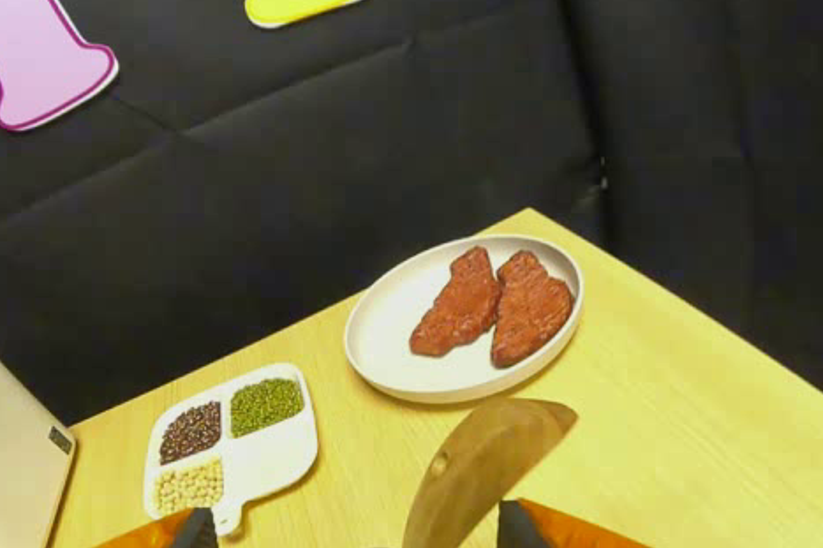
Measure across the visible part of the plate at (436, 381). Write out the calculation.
Physical span ≈ 20.3 cm
Opposite edges: (350, 358), (582, 280)
Apparent span = √((582 - 350)² + (358 - 280)²) = 245 px
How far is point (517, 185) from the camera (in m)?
0.778
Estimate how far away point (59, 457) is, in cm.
47.7
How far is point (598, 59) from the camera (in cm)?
72.0
